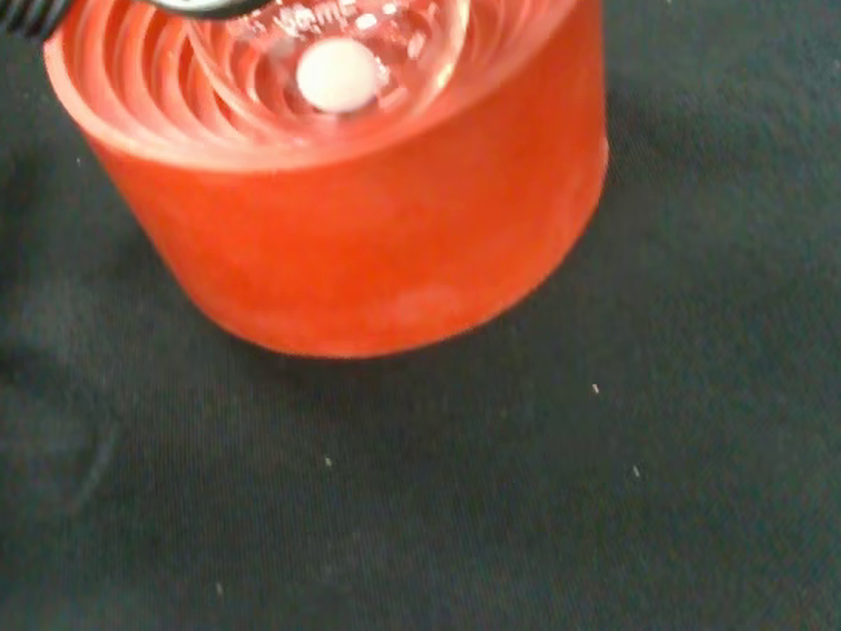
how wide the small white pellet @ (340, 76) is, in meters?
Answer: Maybe 0.013 meters.
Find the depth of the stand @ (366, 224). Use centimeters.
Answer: I'd say 14.1 centimeters.
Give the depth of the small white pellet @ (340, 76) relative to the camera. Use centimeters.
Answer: The depth is 15.0 centimeters.
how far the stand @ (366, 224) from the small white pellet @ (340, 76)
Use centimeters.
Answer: Somewhere around 2.6 centimeters.
